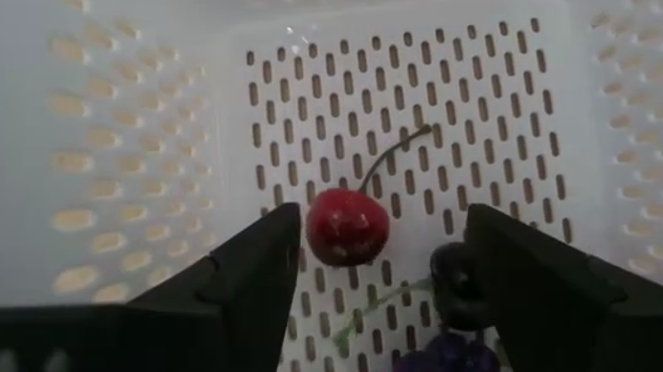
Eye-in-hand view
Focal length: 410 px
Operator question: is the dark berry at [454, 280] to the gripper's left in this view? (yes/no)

No.

